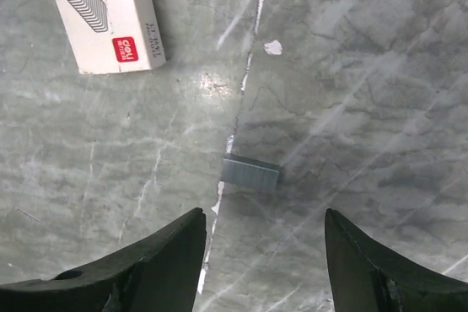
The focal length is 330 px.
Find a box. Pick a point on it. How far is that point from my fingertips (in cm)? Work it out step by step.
Where the fingertips would meet: pixel (264, 215), depth ~ 14.9 cm
Box: pixel (105, 20), depth ~ 11.7 cm
Forward = object depth - fingertip depth = 11.7 - 14.9 = -3.2 cm
Right of the fingertips ~ -5.5 cm
Down from the fingertips ~ -7.3 cm
Straight-line distance = sqrt(forward**2 + right**2 + down**2) = sqrt((-3.2)**2 + (-5.5)**2 + (-7.3)**2) = 9.7 cm
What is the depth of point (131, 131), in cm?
15.6
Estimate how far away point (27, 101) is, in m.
0.154
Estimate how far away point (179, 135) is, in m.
0.154
